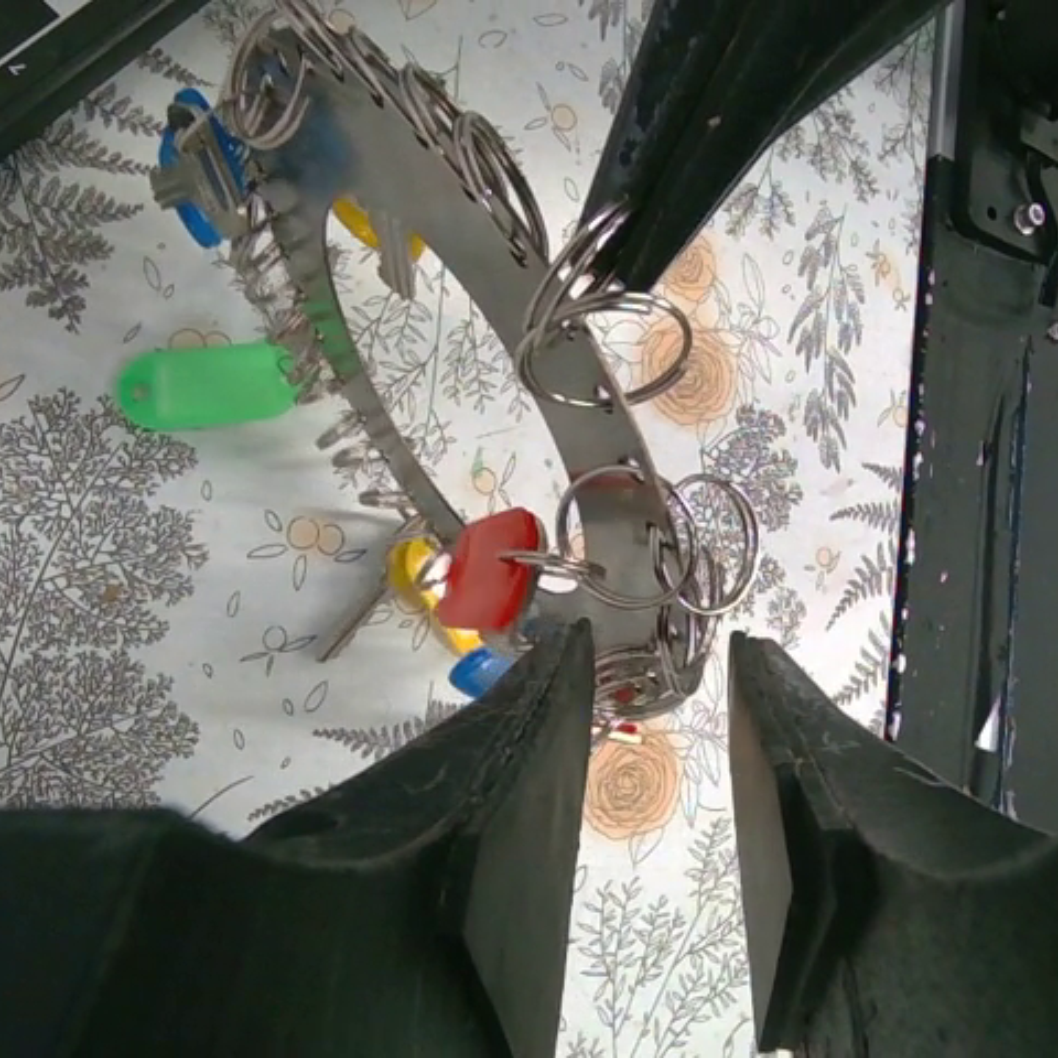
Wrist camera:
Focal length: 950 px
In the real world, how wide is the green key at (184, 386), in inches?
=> 0.8 inches
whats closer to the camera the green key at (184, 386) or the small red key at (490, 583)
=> the small red key
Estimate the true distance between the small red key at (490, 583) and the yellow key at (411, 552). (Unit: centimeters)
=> 13.5 centimeters
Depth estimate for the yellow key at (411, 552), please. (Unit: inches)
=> 11.4 inches
